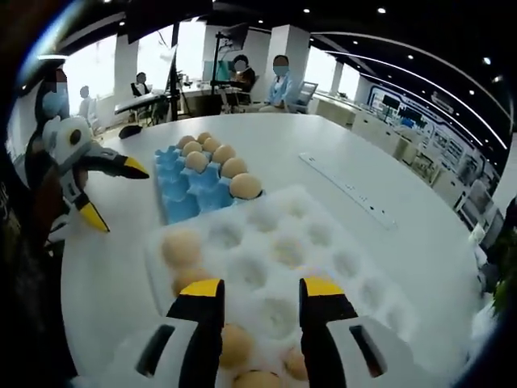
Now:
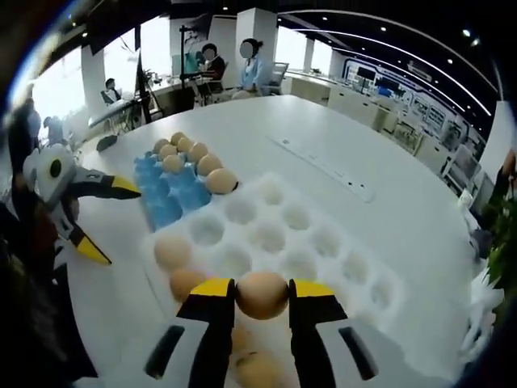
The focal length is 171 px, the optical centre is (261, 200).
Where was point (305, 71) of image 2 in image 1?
[332, 94]
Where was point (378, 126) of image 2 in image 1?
[398, 156]
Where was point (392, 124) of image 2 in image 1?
[411, 156]
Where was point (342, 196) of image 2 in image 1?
[363, 219]
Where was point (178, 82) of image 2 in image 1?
[208, 87]
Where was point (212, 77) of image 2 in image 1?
[241, 88]
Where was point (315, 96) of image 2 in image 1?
[340, 120]
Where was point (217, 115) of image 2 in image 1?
[245, 124]
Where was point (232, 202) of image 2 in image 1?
[254, 208]
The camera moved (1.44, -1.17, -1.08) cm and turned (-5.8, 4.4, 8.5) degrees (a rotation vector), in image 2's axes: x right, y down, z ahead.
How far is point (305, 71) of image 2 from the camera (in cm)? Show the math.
Match in image 1: (332, 94)
Lens distortion: too large to triangulate
Estimated depth: about 474.7 cm
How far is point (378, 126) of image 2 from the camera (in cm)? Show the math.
Match in image 1: (398, 156)
Lens distortion: too large to triangulate
Estimated depth: about 207.7 cm
